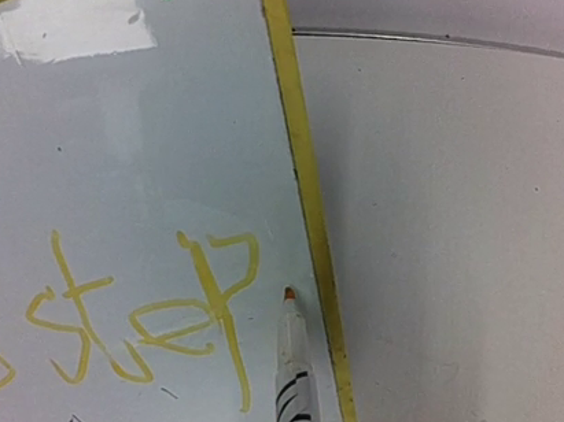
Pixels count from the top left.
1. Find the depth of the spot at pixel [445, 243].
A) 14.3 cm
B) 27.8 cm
B)
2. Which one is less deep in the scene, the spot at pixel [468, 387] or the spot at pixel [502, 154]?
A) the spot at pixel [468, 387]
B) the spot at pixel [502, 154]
A)
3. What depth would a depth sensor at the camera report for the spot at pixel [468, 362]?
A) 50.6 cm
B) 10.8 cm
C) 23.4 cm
C)
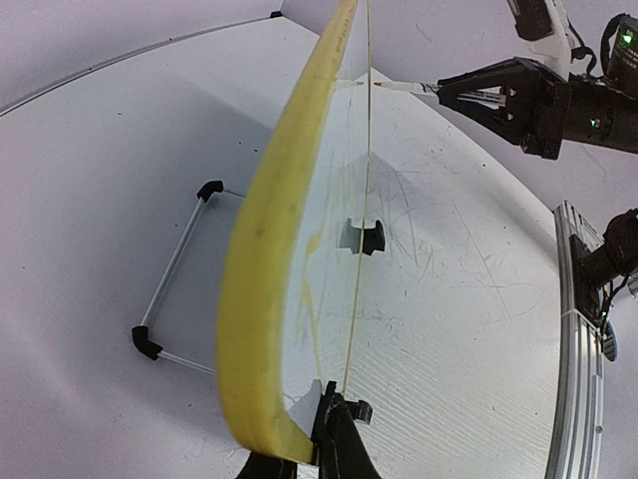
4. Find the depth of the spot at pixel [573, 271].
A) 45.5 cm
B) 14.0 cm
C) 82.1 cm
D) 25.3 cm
A)
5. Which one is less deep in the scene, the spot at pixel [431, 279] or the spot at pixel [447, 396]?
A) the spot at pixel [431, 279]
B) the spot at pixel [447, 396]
B)
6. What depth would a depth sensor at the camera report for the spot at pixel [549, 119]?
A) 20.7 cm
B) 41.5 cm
A)
